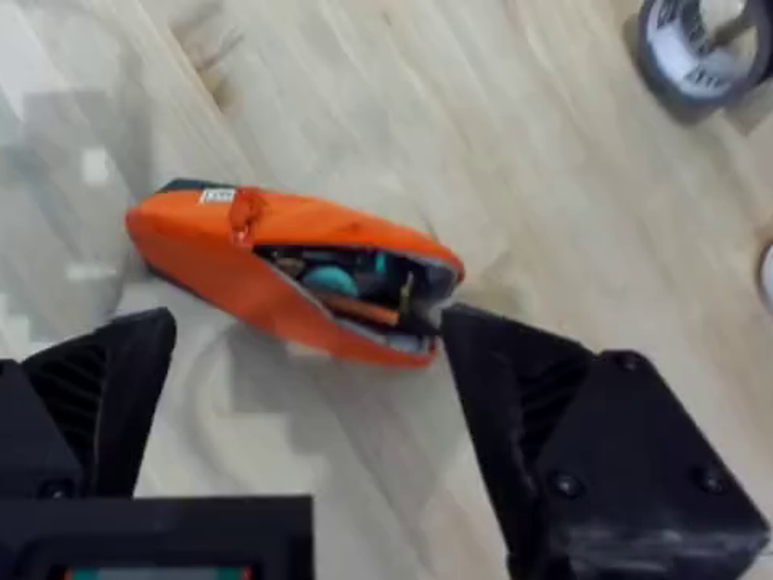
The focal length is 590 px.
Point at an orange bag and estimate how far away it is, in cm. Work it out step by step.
Pixel: (316, 271)
Endpoints: (129, 211), (424, 309)
Span in pixels = √((424 - 129)² + (309 - 211)²) = 311 px
Physical span ≈ 21.9 cm
Distance from the camera = focal length · physical span / span in pixels = 590 · 21.9 / 311 = 41.5 cm
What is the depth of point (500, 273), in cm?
45.3
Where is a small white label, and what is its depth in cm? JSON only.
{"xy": [216, 194], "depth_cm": 41.4}
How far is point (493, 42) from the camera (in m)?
0.45
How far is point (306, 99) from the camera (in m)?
0.45
